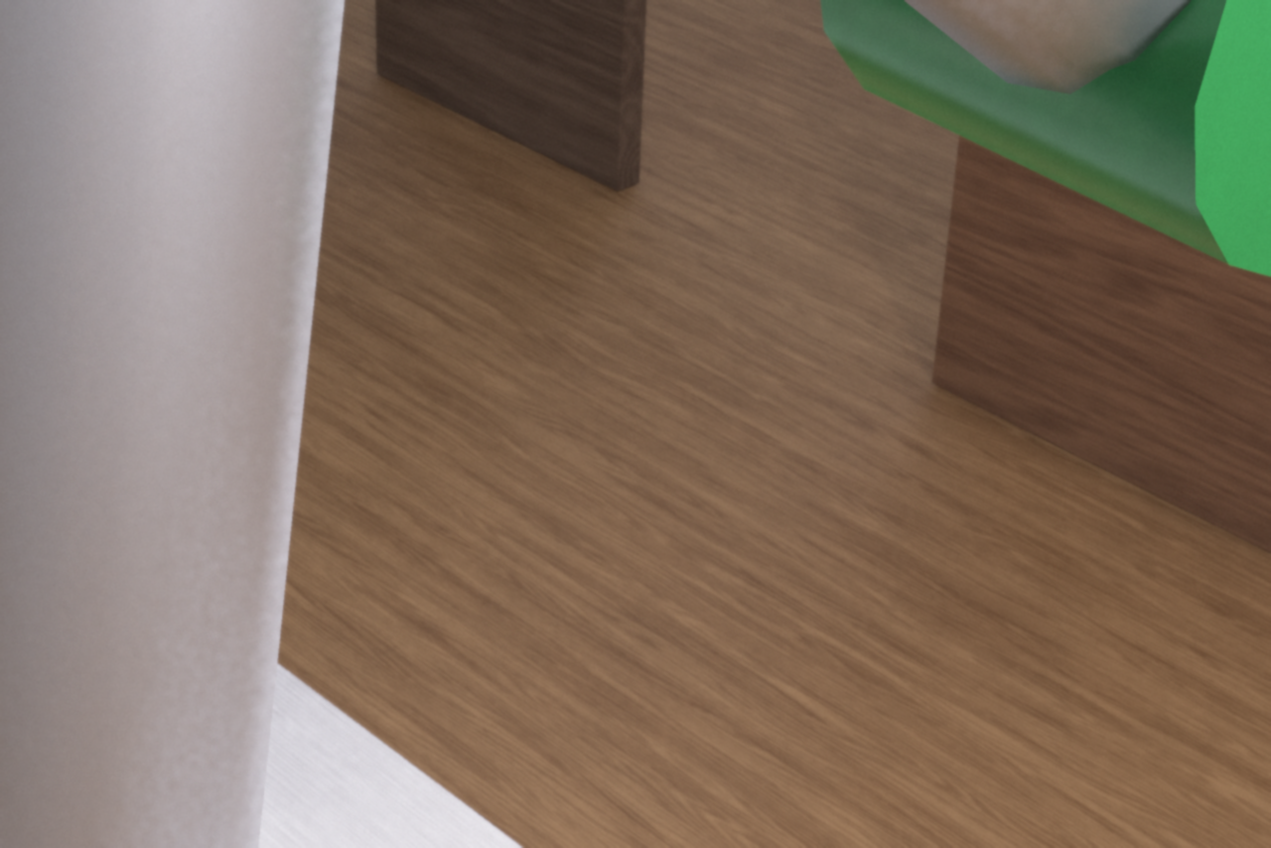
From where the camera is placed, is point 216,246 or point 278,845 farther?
point 278,845

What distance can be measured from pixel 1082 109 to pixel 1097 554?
186.5cm

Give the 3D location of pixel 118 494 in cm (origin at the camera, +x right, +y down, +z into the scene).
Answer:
(-5.3, 0.7, 25.8)

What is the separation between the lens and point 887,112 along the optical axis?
123.46 inches

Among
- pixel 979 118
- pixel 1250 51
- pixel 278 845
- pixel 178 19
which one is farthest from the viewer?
pixel 278 845

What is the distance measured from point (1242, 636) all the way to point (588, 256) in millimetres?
904

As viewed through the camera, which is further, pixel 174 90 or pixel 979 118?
pixel 979 118

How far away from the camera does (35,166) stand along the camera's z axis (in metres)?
0.239

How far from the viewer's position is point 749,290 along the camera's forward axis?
106.46 inches

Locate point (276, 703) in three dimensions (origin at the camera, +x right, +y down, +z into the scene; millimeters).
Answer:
(-112, 87, 778)

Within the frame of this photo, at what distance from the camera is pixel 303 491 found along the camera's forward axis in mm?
2322

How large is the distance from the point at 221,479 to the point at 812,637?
74.78 inches

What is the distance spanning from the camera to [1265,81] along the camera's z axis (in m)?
0.438

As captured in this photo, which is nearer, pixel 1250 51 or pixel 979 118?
pixel 1250 51

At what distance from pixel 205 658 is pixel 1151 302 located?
208.5cm

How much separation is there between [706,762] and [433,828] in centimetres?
128.0

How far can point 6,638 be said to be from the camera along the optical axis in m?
0.261

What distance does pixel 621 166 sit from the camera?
288.8 centimetres

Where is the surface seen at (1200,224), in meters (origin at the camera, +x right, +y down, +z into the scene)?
(0.101, -0.036, 0.447)

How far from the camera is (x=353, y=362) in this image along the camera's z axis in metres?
2.535

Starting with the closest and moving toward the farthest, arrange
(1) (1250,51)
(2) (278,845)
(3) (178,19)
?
(3) (178,19)
(1) (1250,51)
(2) (278,845)

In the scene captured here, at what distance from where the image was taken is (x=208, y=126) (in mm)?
246

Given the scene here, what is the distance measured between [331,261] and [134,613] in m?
2.485
